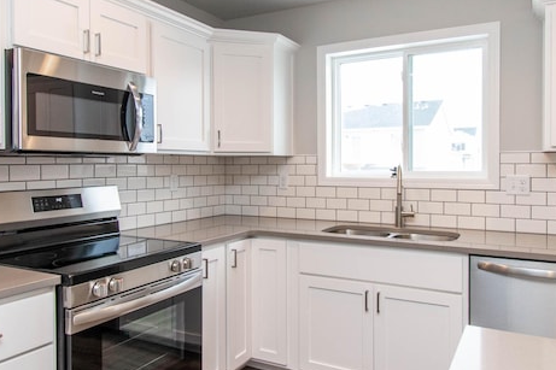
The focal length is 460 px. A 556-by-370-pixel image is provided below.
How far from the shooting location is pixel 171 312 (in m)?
2.15

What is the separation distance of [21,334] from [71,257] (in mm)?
469

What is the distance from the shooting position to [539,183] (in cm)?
261

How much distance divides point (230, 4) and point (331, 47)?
0.78m

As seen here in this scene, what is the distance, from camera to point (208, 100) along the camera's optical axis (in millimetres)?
2922

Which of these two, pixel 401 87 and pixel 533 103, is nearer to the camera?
pixel 533 103

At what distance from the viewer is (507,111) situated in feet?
8.87

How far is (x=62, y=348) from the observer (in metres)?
1.66

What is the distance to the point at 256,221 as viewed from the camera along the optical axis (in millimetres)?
3219

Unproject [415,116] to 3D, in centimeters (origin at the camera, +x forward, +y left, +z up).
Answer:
(307, -91, 46)

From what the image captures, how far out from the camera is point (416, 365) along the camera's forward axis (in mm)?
2426

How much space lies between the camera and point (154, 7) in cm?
243

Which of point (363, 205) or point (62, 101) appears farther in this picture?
point (363, 205)

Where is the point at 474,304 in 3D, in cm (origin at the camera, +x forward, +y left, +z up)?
(226, -95, -57)

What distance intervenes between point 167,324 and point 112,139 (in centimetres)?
89

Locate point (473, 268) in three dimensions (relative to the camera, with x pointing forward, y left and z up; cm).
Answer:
(225, -94, -40)

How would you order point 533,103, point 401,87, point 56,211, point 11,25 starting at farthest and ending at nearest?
point 401,87
point 533,103
point 56,211
point 11,25

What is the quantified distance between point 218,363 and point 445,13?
248 cm

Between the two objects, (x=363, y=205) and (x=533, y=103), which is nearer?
(x=533, y=103)

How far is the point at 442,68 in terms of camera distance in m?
2.98

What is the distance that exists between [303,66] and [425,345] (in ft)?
6.54

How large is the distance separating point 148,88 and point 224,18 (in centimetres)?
148

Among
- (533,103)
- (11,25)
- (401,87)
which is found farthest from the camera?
(401,87)
